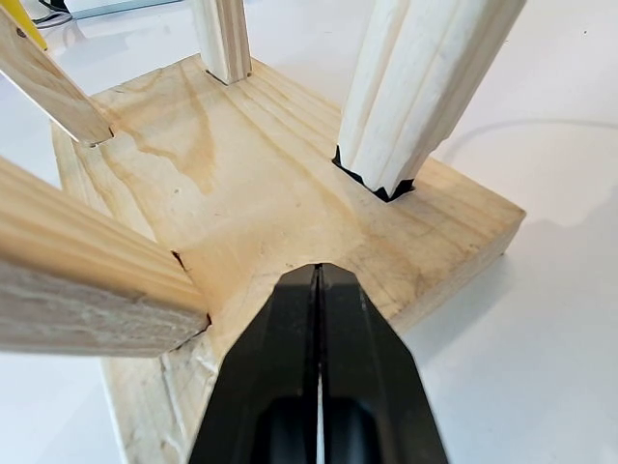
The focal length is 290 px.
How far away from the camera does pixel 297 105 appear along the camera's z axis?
17.5 centimetres

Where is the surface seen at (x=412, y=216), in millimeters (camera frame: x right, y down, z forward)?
(39, -15, 116)

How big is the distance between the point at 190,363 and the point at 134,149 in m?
0.133

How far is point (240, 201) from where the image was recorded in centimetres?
13.3

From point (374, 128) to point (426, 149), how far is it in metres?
0.022

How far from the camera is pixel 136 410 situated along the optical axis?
0.090m

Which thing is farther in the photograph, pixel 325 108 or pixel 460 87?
pixel 325 108

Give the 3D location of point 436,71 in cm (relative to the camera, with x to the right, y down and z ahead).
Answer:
(3.7, -5.5, 8.8)

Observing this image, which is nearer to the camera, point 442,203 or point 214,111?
point 442,203

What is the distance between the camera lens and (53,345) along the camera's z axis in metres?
0.070

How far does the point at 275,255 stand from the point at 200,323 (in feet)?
0.118

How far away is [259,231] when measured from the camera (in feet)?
0.400

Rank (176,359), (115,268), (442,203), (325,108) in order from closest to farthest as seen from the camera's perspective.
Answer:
1. (115,268)
2. (176,359)
3. (442,203)
4. (325,108)

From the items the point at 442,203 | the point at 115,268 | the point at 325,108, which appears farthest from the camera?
the point at 325,108

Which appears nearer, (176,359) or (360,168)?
(176,359)

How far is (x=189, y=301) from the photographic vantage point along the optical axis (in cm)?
9.8

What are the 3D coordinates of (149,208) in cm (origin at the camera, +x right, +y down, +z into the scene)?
(-7.9, -2.1, 13.9)

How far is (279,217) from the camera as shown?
125mm

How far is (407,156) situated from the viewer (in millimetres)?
109

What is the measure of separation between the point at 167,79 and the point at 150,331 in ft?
0.645

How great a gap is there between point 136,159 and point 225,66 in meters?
0.094

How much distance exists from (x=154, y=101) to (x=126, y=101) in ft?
0.076

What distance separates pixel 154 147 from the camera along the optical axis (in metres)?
0.165
